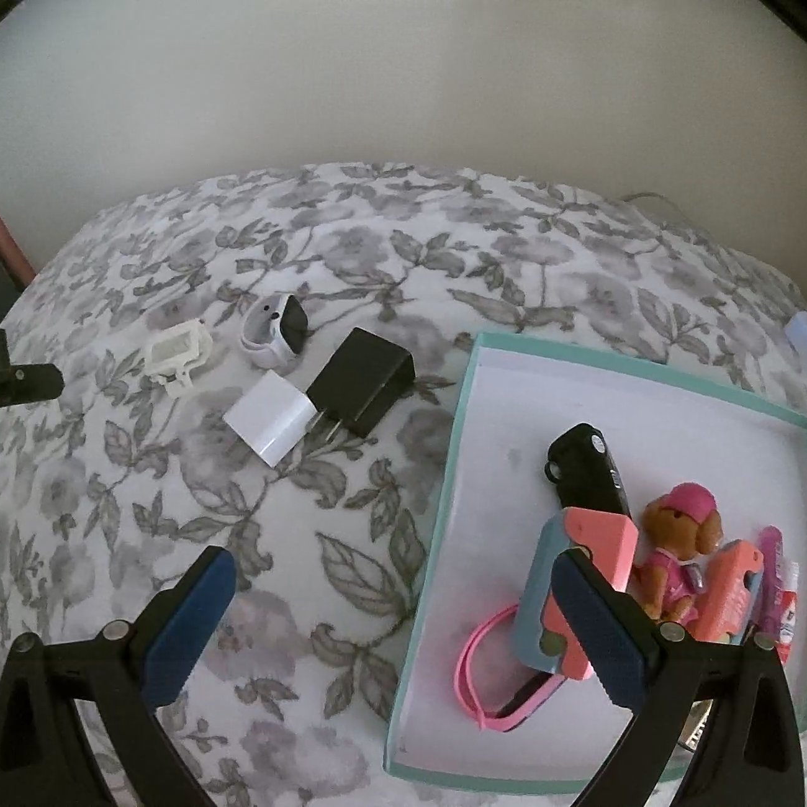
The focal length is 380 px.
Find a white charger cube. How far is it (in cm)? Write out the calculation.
Location: (270, 419)
Edge pixels: (246, 443), (299, 390)
Size in pixels = √((299 − 246)² + (443 − 390)²) = 75 px
Physical size ≈ 4.1 cm
Distance = focal length × physical size ÷ size in pixels = 380 × 4.1 ÷ 75 = 20.8 cm
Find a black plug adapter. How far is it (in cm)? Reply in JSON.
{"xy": [362, 380], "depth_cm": 20.8}
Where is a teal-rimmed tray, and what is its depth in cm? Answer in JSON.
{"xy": [495, 518], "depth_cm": 18.9}
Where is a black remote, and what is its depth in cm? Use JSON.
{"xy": [589, 472], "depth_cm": 16.5}
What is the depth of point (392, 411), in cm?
22.7
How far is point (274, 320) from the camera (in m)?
0.231
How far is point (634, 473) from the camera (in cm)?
18.7
